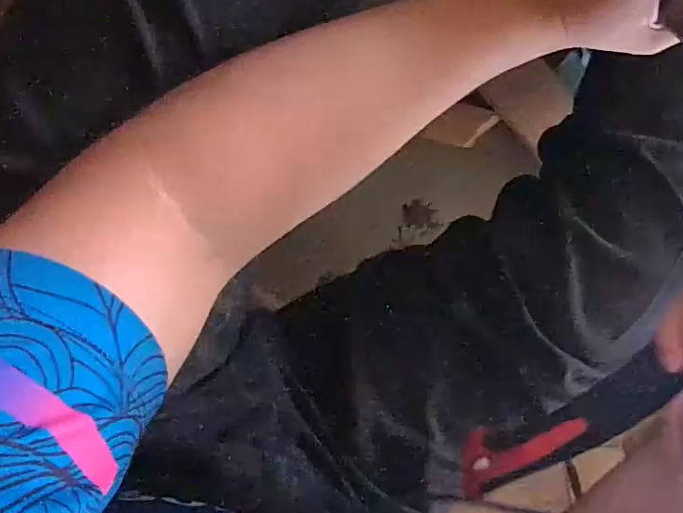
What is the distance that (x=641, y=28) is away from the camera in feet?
0.872

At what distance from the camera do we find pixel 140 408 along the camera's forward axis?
0.570ft

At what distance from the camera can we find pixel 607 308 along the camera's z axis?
0.381 metres

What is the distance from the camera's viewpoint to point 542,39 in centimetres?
28.2

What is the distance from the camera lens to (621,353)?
1.226 feet
